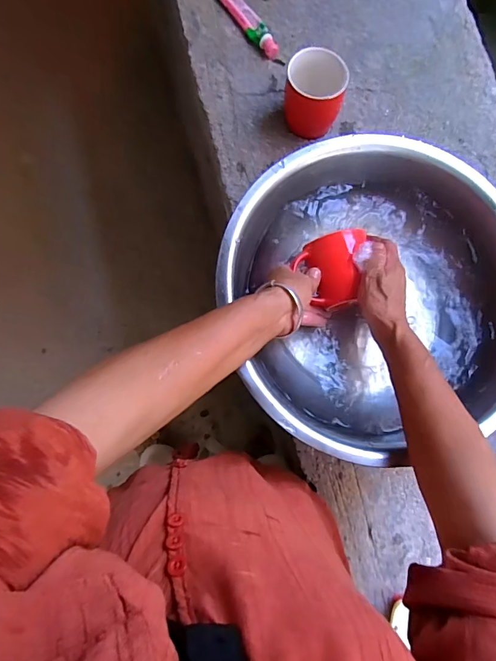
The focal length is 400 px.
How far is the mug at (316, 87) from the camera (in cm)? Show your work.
Endpoints: (316, 47), (316, 139)
Physical size: about 12.4 cm
Apparent size = 139 - 47 = 92 px
Distance = focal length * physical size / apparent size = 400 * 12.4 / 92 = 53.9 cm
